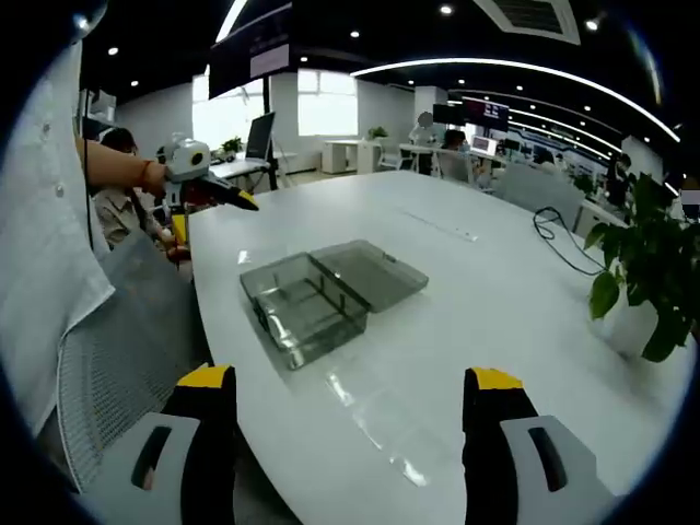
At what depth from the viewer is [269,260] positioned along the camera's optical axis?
17.09 inches

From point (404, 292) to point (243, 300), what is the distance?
245 millimetres

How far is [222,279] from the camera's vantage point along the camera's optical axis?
38.2 cm

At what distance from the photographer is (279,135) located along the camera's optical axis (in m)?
4.357

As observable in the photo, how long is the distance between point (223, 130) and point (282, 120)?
1337mm

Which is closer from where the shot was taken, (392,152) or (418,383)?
(418,383)

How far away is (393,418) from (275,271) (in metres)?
0.262

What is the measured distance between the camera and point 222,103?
3319mm

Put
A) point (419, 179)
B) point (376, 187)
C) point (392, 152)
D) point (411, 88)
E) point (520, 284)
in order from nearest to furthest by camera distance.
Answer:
1. point (520, 284)
2. point (376, 187)
3. point (419, 179)
4. point (392, 152)
5. point (411, 88)

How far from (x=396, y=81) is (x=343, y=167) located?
3158 millimetres

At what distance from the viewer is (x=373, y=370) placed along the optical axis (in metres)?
0.241

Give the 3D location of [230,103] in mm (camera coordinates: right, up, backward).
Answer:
(-2490, 3385, -3399)

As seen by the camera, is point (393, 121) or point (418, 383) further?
point (393, 121)

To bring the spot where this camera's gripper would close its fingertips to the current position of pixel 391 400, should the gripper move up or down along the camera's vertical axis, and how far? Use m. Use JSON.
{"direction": "down", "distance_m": 0.076}

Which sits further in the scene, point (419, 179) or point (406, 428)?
point (419, 179)

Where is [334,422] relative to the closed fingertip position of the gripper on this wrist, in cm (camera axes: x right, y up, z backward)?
(-2.0, -8.9, -6.2)

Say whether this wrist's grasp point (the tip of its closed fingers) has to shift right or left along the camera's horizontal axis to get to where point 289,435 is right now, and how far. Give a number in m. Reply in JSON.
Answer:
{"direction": "left", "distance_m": 0.063}

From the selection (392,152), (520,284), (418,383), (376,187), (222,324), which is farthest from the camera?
(392,152)

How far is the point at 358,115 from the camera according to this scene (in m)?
5.001

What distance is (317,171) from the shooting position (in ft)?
16.872

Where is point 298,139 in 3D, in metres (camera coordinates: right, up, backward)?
(-1.208, 2.920, -4.616)

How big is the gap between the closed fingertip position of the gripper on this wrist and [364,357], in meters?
0.139

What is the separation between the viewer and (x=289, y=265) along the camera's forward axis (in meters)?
0.353

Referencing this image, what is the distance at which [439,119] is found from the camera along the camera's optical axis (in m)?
3.117

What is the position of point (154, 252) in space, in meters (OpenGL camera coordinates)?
(-0.327, 0.025, -0.283)

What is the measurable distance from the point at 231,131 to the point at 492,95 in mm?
6362

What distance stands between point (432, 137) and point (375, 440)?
14.133 feet
